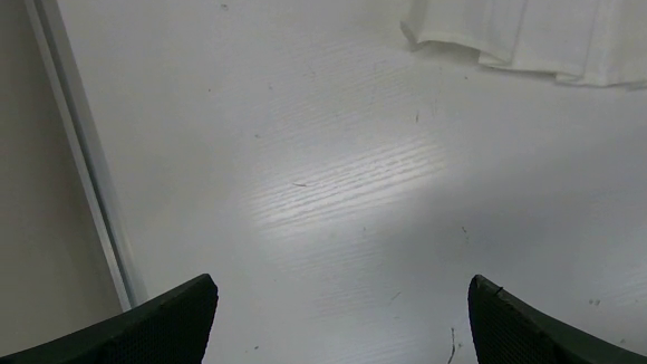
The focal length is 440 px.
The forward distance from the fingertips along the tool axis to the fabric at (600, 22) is 26.0 centimetres.
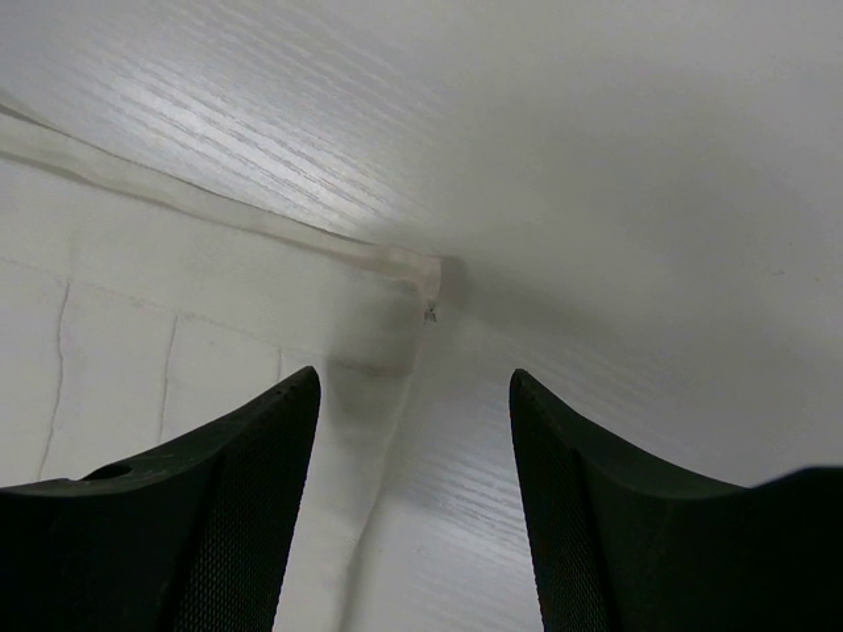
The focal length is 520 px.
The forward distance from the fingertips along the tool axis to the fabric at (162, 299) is 2.8 centimetres.
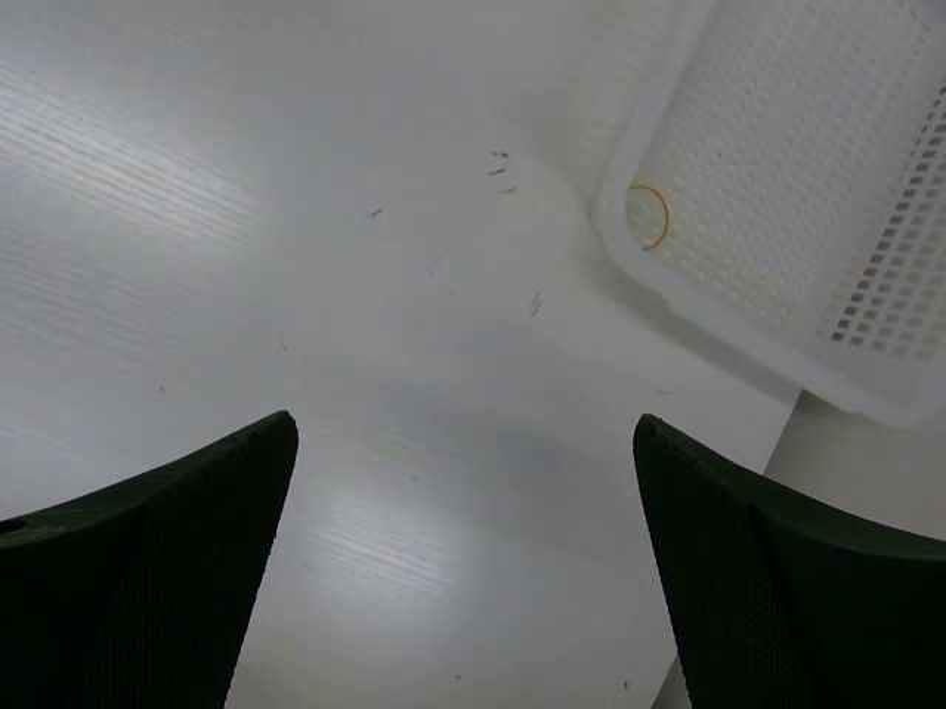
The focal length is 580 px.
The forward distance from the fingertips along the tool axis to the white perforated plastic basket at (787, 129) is 30.4 centimetres.
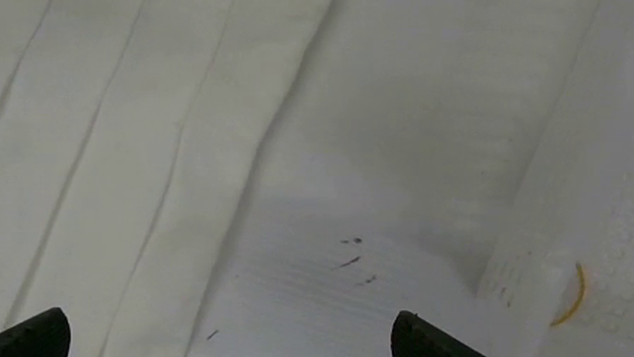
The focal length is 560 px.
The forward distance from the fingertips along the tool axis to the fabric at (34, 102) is 13.6 centimetres.
